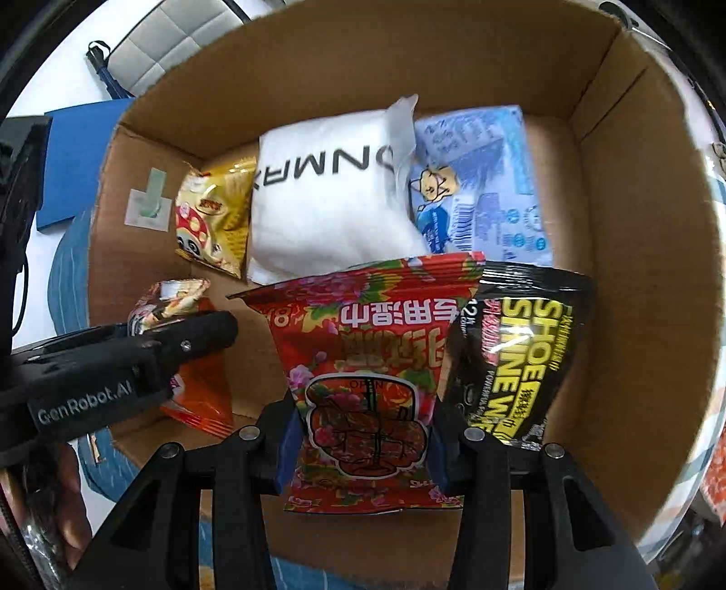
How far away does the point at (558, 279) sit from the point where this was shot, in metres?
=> 0.112m
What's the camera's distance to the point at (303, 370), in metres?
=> 0.085m
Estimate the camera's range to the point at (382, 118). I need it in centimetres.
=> 11.3cm
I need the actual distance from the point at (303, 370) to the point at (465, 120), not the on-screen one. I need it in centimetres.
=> 13.5cm
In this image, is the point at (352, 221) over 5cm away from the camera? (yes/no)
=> Yes
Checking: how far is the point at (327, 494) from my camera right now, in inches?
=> 3.8in
